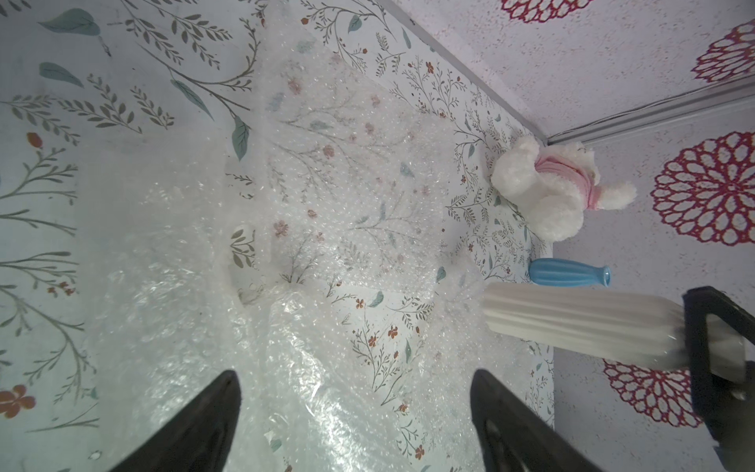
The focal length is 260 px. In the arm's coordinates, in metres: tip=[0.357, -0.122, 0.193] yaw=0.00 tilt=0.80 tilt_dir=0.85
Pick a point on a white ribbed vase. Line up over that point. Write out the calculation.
White ribbed vase: at (572, 323)
Where the gripper would land: (263, 320)
Offset right in the picture ≈ 0.266 m
Offset up in the picture ≈ -0.015 m
Picture right, in the arm's axes = (cos(yaw), sin(yaw)) = (cos(0.00), sin(0.00)) = (1.000, 0.000)
Picture up, in the arm's axes = (-sin(yaw), cos(yaw)) = (0.000, 1.000)
Move = offset right × picture right + offset up × picture up = 0.266 × (1.000, 0.000) + (-0.015) × (0.000, 1.000) = (0.266, -0.015) m
Goal = tip + move = (0.357, -0.122) + (0.266, -0.015) = (0.623, -0.137) m
Length of the move = √(0.266² + (-0.015)²) = 0.266 m
Already lined up (within 0.02 m)? 0.266 ≥ 0.02, so no
